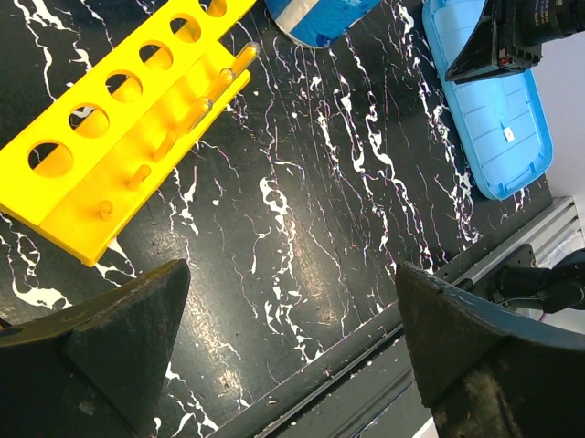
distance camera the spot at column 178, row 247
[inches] 12.7 inches
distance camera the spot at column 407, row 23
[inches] 19.9 inches
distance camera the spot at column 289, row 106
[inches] 15.5 inches
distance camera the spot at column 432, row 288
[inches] 4.3 inches
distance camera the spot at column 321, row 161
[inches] 16.1 inches
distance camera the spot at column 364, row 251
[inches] 17.0 inches
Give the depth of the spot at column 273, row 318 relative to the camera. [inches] 14.4 inches
